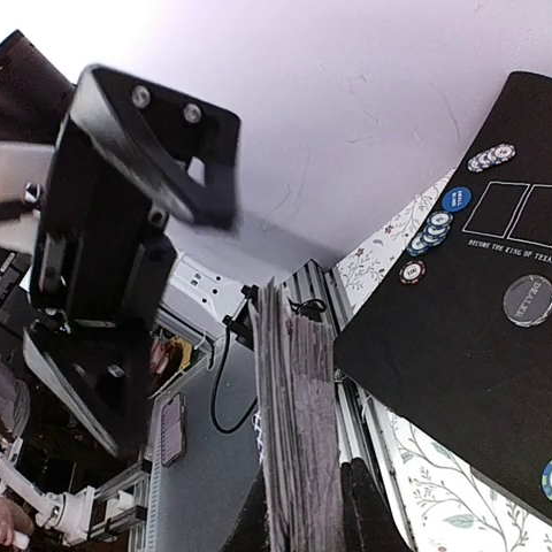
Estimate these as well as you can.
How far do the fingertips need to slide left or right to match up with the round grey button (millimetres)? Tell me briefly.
About 238 millimetres to the right.
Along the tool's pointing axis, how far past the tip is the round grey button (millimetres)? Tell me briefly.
Around 266 millimetres to go.
